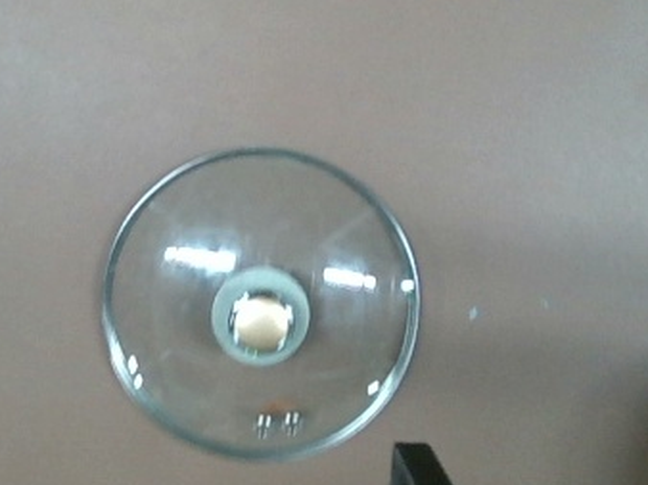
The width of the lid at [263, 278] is 24.1 centimeters.
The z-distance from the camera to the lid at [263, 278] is 53.5 centimeters.
